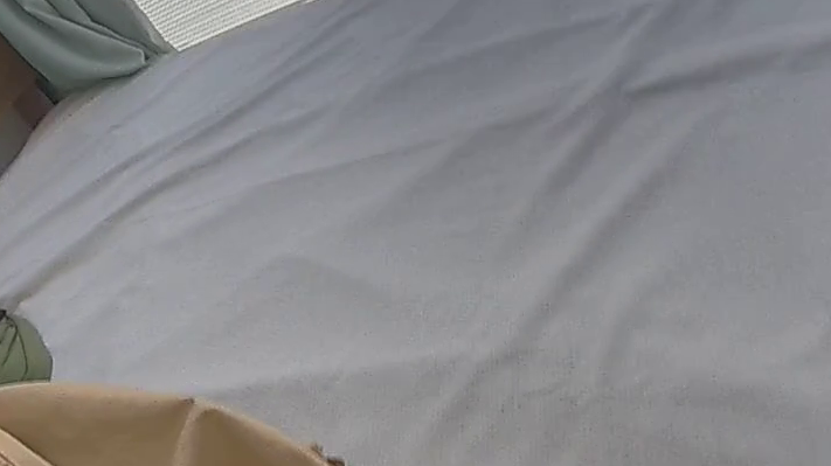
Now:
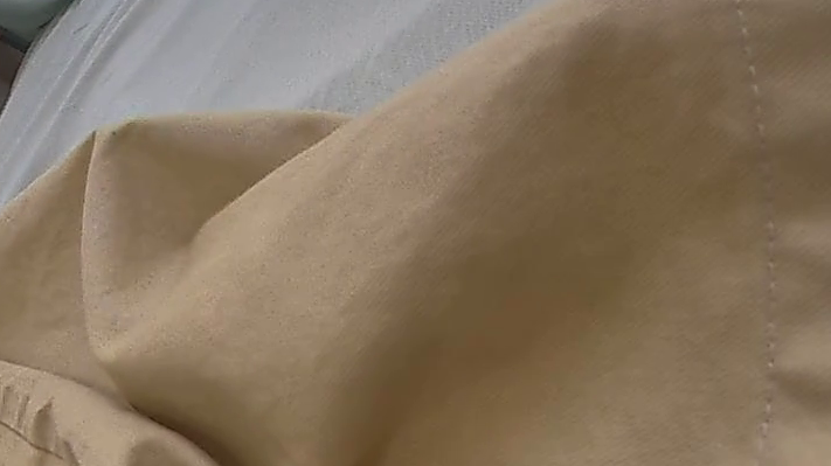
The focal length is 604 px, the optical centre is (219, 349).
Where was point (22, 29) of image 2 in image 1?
[59, 84]
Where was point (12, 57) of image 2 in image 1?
[40, 103]
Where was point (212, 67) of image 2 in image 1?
[236, 290]
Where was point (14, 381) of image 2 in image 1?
out of view
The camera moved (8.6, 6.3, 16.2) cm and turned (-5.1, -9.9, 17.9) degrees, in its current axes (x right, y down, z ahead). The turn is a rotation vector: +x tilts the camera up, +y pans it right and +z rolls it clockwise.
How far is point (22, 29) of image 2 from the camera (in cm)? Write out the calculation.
Same point in image 1: (59, 84)
Lens distortion: too large to triangulate
Depth ~ 121.9 cm
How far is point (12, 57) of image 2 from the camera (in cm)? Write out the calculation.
Same point in image 1: (40, 103)
Lens distortion: too large to triangulate
Depth ~ 131.3 cm
